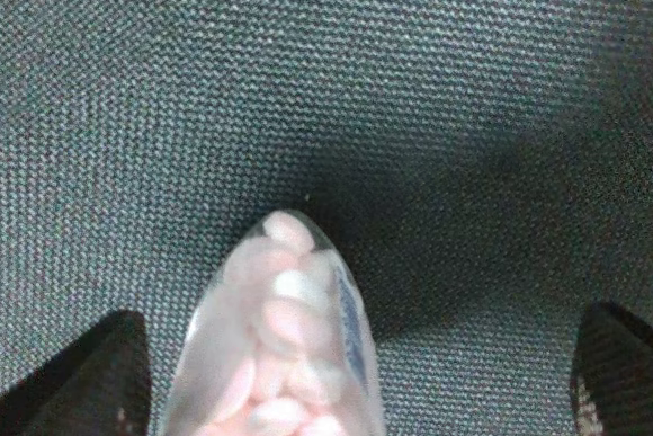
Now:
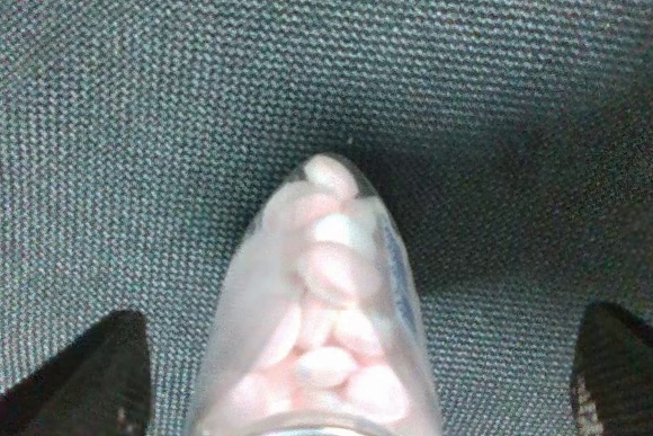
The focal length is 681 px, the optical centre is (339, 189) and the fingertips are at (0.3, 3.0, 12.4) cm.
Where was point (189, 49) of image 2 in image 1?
[153, 115]
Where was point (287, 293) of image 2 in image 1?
[242, 346]
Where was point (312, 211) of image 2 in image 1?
[269, 266]
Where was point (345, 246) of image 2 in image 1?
[297, 300]
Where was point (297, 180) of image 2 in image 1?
[257, 236]
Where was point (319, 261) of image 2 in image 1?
[272, 316]
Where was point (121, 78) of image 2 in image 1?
[88, 142]
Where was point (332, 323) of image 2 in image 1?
[285, 374]
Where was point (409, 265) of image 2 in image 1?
[364, 313]
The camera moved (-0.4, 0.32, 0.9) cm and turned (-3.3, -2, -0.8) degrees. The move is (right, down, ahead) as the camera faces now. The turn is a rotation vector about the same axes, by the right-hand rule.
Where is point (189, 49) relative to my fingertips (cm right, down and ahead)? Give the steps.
Match in image 1: (153, 115)
Lens distortion: small
Corrected for the turn = (153, 115) rotated by (3.3, 2, 0.8) degrees = (178, 73)
Shift in y = 73 - 49 = 24 px
Pixels from centre = 73 - 189 = -116 px
Depth = (focal length · move down - pixels from centre · move ahead) / shift = (681 · 0.32 - (-116) · 0.9) / 24 = (217.92 - (-104.4)) / 24 = 322.32 / 24 = 13.4 cm
Right of the camera = (x - centre x) · depth / focal length = (189 - 339) · 13.4 / 681 = -3.0 cm
Down from the camera = (y - centre y) · depth / focal length = (49 - 189) · 13.4 / 681 = -2.8 cm
Offset = (right, down, depth) - fingertips = (-3.0, -2.8, 13.4) - (0.3, 3.0, 12.4) = (-3.3, -5.8, 1.0) cm
Between the fingers? no
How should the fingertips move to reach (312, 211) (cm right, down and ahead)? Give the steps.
Match in image 1: (269, 266)
Lens distortion: small
Corrected for the turn = (269, 266) rotated by (3.3, 2, 0.8) degrees = (292, 226)
Shift in x = 292 - 312 = -20 px
Pixels from centre = 292 - 339 = -47 px
Depth = (focal length · move right - pixels from centre · move ahead) / shift = (681 · (-0.4) - (-47) · 0.9) / (-20) = (-272.4 - (-42.3)) / (-20) = -230.1 / (-20) = 11.5 cm
Right of the camera = (x - centre x) · depth / focal length = (312 - 339) · 11.5 / 681 = -0.5 cm
Down from the camera = (y - centre y) · depth / focal length = (211 - 189) · 11.5 / 681 = 0.4 cm
Offset = (right, down, depth) - fingertips = (-0.5, 0.4, 11.5) - (0.3, 3.0, 12.4) = (-0.8, -2.6, -0.9) cm
Between the fingers? no
